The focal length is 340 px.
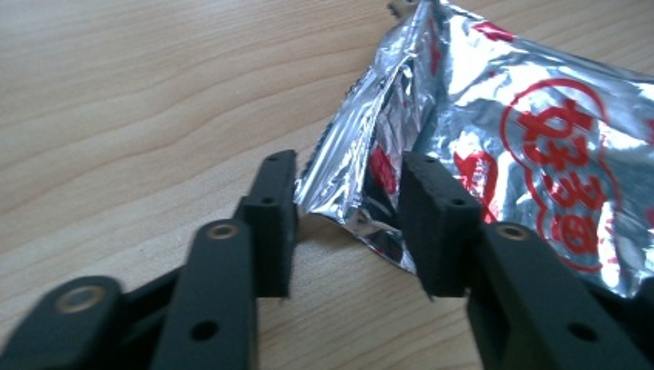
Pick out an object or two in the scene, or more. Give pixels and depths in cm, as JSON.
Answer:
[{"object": "foil wrapper", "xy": [494, 131], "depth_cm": 11.3}]

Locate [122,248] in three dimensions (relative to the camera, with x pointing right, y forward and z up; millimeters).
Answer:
(-63, 104, -20)

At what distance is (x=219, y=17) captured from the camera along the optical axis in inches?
5.84

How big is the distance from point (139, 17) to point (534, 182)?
0.170 m

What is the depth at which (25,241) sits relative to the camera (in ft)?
0.333

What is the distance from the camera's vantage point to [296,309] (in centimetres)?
10.1

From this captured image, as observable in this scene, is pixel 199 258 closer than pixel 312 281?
Yes

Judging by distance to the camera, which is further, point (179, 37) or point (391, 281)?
point (179, 37)

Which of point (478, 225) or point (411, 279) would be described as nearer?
point (478, 225)

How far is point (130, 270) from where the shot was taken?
0.332 ft

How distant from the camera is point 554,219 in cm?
10.5

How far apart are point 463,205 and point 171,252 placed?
0.284ft

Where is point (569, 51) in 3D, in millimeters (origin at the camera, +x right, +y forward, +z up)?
(120, 162, 65)

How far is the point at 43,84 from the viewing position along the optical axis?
0.410ft

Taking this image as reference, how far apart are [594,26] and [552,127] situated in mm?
106

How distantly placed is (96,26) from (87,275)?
104 mm

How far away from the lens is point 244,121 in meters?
0.128

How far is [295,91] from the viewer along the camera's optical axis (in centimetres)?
13.6
